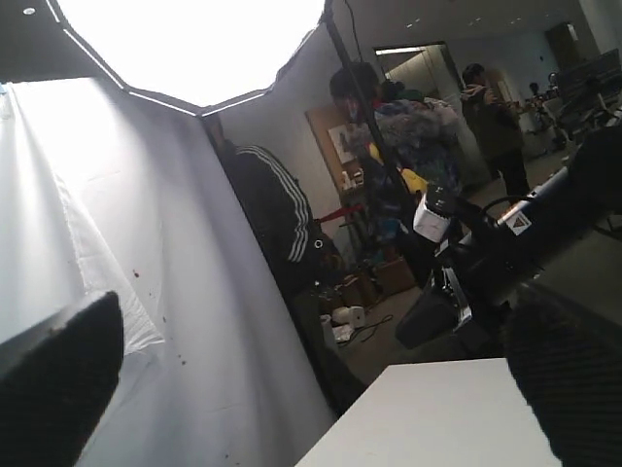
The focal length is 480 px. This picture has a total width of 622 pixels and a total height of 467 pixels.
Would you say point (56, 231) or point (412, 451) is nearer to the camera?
point (412, 451)

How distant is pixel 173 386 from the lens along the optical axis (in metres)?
1.203

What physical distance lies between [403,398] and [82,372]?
82.9cm

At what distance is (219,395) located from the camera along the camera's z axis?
1276mm

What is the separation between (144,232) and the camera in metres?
1.277

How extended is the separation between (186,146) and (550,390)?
4.818 feet

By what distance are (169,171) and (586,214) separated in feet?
3.933

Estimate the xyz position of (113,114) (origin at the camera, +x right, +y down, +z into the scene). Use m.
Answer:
(-0.542, -0.270, 1.332)

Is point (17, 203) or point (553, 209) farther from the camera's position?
point (17, 203)

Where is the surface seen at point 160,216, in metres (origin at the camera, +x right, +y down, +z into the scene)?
(-0.412, 0.013, 1.329)

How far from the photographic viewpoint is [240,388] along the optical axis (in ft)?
4.349

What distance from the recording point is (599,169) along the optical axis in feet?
1.227

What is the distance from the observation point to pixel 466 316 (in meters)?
0.391

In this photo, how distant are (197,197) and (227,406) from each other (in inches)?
23.33

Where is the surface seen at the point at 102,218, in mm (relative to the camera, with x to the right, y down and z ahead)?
(-519, 16, 1208)

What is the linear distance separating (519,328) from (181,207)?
135.2cm

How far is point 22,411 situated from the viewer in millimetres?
74

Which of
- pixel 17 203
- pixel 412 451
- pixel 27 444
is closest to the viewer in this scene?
pixel 27 444

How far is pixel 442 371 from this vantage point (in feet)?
2.875

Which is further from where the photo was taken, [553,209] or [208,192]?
[208,192]

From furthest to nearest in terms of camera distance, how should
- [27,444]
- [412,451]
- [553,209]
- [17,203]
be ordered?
[17,203] > [412,451] > [553,209] > [27,444]

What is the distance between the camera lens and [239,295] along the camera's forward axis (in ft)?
4.666

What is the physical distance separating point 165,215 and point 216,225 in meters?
0.165
